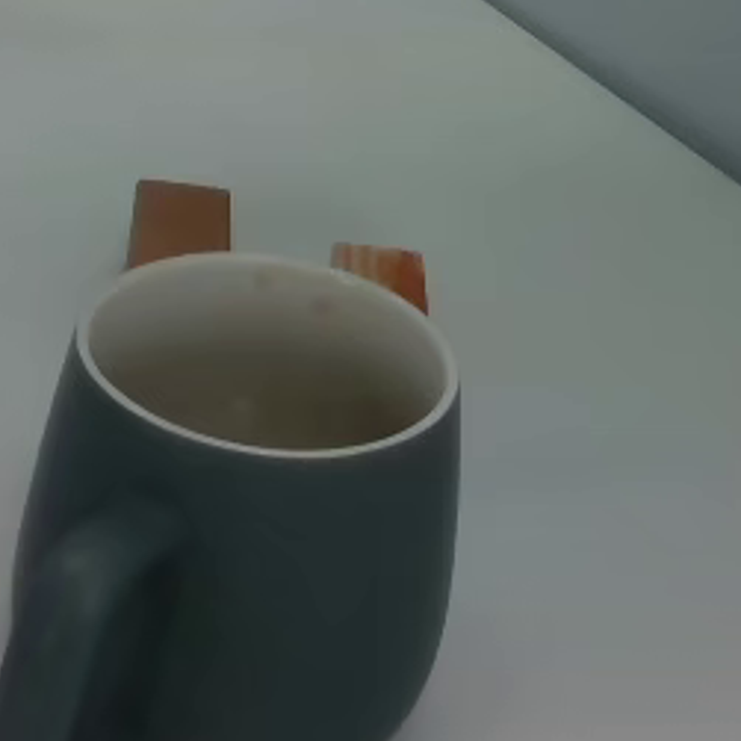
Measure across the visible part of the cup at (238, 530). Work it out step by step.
True size ≈ 8.7 cm
Edge pixels: (31, 495), (450, 567)
Size in pixels = √((450 − 31)² + (567 − 495)²) = 425 px
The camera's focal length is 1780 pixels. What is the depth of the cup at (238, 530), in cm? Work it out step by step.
Depth = focal length × true size ÷ size in pixels = 1780 × 8.7 ÷ 425 = 36.4 cm
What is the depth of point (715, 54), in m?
0.737
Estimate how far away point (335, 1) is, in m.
0.840
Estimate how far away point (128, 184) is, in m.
0.622
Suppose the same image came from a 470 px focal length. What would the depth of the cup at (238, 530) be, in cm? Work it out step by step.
Depth = focal length × true size ÷ size in pixels = 470 × 8.7 ÷ 425 = 9.6 cm
